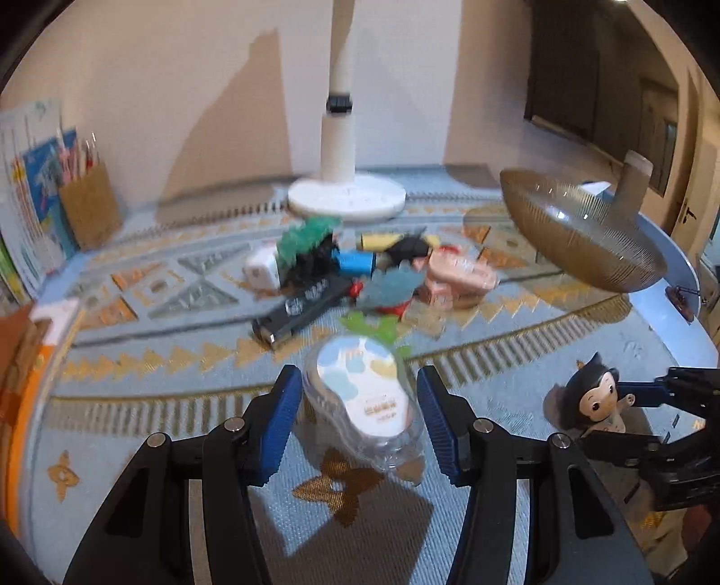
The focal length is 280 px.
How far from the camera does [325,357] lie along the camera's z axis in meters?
0.119

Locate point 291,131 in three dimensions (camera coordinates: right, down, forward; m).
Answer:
(-0.100, -0.261, 0.362)

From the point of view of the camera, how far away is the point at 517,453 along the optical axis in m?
0.064

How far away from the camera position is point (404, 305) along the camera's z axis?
0.196 metres

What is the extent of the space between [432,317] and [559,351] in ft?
0.372

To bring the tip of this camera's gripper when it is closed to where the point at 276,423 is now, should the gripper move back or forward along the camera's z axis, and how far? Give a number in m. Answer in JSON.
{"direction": "back", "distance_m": 0.047}

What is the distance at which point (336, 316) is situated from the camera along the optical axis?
201mm

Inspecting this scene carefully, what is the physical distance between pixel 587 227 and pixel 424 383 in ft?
1.485

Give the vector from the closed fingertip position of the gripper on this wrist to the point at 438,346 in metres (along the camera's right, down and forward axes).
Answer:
(0.057, -0.003, 0.052)

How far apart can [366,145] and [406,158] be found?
0.077 m

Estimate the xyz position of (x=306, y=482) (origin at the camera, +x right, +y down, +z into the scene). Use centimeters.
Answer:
(-2.5, 9.0, 11.4)

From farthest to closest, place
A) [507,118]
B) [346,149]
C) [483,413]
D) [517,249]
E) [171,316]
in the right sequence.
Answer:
[507,118] → [346,149] → [517,249] → [171,316] → [483,413]

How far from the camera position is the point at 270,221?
1.022 ft

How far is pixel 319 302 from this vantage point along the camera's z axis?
19.5cm

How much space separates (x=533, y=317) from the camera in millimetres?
206

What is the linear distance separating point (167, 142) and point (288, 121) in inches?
7.92

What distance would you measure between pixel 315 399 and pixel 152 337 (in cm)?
15.7

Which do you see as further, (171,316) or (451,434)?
(171,316)

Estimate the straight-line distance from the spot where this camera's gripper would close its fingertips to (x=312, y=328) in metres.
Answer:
0.070

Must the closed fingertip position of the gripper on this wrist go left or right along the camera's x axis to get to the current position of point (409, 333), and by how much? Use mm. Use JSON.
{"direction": "right", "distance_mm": 37}

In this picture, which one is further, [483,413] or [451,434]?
[483,413]

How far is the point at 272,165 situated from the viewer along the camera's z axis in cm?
39.2

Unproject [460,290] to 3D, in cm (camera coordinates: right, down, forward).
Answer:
(7.8, -0.8, 19.9)

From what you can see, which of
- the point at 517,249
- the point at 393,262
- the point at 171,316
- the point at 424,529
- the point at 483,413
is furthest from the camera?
the point at 517,249

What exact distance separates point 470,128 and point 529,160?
0.182 m

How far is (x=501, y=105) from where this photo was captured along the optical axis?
37.7 centimetres
